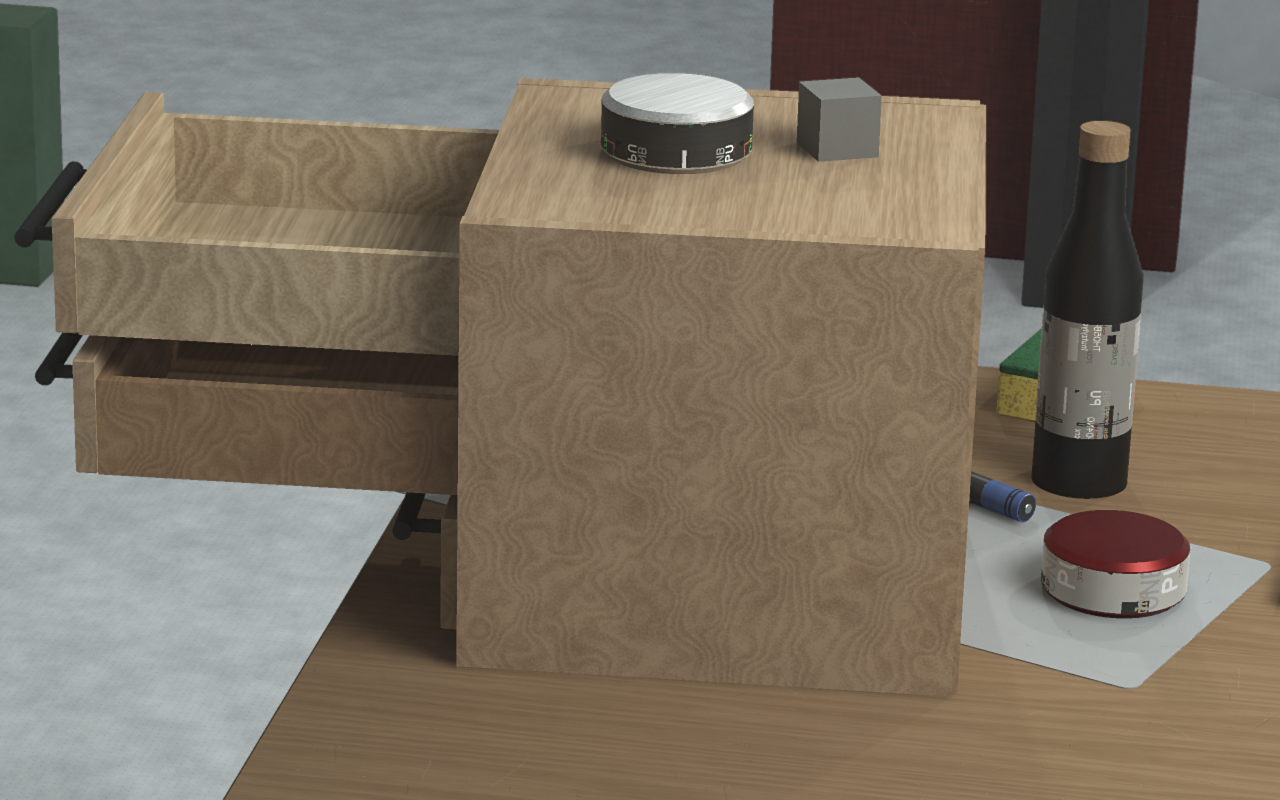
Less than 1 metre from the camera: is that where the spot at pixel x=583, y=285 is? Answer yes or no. No.
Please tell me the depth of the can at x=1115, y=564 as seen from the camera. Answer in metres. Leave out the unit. 2.12
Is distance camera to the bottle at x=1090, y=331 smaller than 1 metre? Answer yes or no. No.
